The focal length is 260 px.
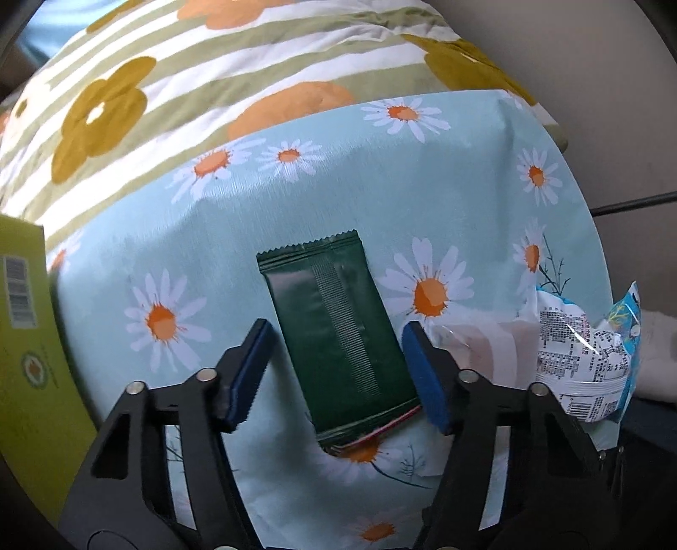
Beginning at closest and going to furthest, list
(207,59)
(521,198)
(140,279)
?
(140,279) < (521,198) < (207,59)

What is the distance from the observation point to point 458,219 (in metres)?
0.145

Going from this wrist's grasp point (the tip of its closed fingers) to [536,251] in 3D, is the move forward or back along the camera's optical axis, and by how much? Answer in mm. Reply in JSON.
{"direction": "forward", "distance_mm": 25}

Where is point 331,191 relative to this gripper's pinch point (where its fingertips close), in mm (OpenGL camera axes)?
(-3, 70, -4)

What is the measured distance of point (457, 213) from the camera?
0.145 m

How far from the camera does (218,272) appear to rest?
0.394 feet

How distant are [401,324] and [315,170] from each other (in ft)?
0.309

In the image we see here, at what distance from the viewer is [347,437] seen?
95mm

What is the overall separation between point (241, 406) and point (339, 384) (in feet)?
0.152

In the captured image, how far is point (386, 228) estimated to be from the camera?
137 mm

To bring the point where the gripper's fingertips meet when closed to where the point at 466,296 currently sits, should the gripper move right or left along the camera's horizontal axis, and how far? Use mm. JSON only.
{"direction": "right", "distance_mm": 76}

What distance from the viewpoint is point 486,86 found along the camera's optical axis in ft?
1.044

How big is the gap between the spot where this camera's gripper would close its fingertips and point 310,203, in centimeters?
6.5

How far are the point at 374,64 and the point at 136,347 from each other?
43.3 centimetres

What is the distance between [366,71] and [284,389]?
1.280 feet

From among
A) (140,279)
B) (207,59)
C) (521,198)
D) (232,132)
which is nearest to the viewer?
(140,279)

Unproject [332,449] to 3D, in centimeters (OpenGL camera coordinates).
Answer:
(-0.3, -8.9, -9.8)

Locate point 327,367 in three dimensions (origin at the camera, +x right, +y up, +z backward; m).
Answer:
(-0.004, -0.045, -0.102)

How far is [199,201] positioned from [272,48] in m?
0.409

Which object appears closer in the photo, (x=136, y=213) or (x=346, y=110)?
(x=136, y=213)

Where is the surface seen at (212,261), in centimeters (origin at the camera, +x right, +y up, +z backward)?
(-6.3, -0.1, -12.0)

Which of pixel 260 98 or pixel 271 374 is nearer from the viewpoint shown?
pixel 271 374

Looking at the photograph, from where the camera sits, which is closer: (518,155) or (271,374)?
(271,374)

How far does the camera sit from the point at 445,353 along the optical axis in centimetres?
8.4

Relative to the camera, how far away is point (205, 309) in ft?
0.382

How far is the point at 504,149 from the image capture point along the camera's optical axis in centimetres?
16.1

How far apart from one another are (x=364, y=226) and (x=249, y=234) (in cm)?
5.9
